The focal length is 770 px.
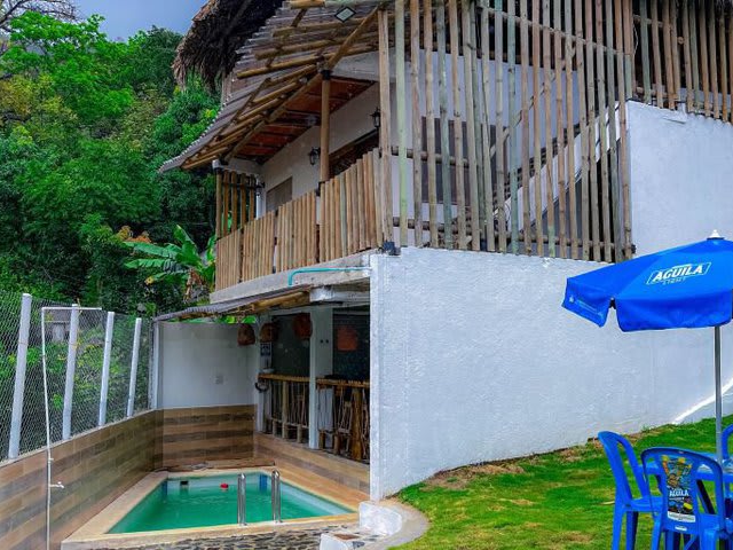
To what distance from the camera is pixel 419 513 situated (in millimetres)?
7667

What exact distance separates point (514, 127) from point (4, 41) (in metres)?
27.4

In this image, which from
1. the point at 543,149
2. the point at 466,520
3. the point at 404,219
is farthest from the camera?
the point at 543,149

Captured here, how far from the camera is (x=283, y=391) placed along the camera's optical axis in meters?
14.3

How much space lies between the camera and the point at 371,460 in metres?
8.54

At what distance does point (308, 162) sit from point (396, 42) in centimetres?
608

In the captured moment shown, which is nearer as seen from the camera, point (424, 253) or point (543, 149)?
point (424, 253)

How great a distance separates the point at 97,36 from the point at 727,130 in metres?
27.4

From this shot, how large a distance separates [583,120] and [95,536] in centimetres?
827

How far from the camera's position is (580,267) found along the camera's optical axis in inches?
415

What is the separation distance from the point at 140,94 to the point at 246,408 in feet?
77.2

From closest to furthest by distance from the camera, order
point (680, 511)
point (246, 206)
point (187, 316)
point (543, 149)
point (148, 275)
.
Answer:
1. point (680, 511)
2. point (543, 149)
3. point (187, 316)
4. point (246, 206)
5. point (148, 275)

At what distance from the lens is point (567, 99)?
416 inches

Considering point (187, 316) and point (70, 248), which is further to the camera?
point (70, 248)

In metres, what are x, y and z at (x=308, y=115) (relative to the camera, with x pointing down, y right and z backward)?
(-2.89, -1.04, -13.89)

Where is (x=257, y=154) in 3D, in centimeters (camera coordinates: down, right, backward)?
(-261, -236, -1662)

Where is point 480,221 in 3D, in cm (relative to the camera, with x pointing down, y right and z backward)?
(-68, 145, -979)

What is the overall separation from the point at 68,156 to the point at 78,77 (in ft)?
19.4

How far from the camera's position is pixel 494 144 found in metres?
10.4

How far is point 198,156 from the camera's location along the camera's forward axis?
14.8 meters

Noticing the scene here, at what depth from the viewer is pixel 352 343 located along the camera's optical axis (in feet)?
42.9

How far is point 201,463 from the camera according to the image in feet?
47.5

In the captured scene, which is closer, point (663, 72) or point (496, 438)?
point (496, 438)
